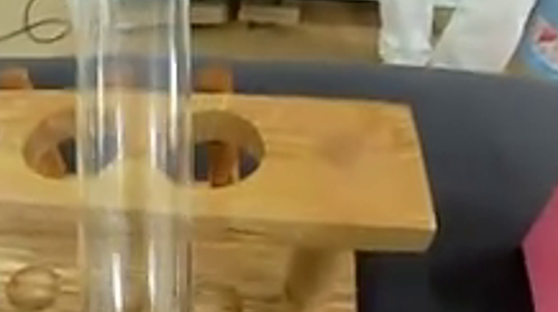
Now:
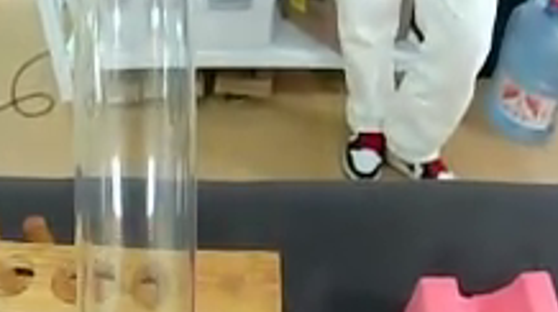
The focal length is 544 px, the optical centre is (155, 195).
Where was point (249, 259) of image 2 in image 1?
[361, 112]
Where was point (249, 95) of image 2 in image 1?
[275, 24]
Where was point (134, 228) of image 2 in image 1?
moved
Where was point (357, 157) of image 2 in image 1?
hidden
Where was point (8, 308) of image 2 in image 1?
out of view
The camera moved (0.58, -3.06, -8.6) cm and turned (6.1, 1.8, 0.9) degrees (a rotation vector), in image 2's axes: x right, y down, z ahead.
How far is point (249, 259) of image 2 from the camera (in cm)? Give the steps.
Same point in image 1: (361, 112)
Lens distortion: too large to triangulate
Estimated depth ≈ 19.9 cm
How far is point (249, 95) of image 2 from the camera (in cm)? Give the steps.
Same point in image 1: (275, 24)
Lens distortion: too large to triangulate
Estimated depth ≈ 160.5 cm
